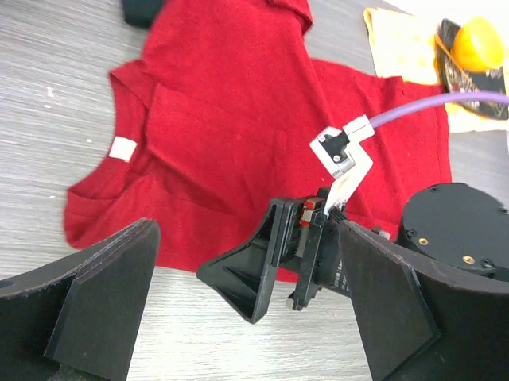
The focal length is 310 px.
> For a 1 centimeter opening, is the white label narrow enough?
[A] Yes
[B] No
[B] No
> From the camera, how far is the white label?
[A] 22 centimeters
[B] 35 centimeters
[B] 35 centimeters
